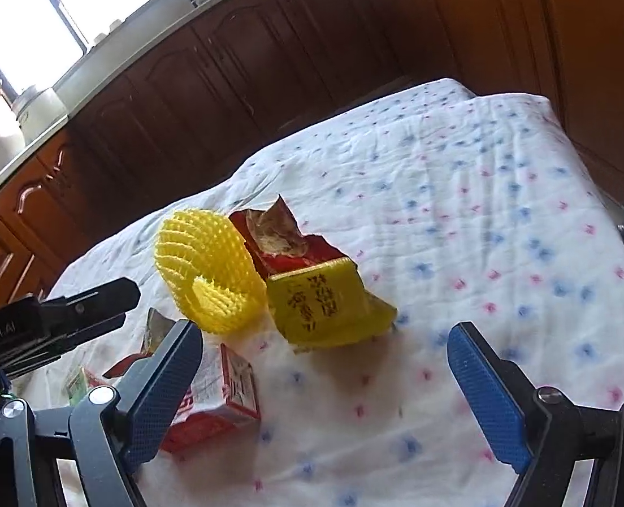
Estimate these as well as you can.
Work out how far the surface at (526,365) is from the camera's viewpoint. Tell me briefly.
Around 14.0 centimetres.
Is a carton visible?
Yep
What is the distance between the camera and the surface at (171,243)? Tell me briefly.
The depth is 22.9 centimetres.
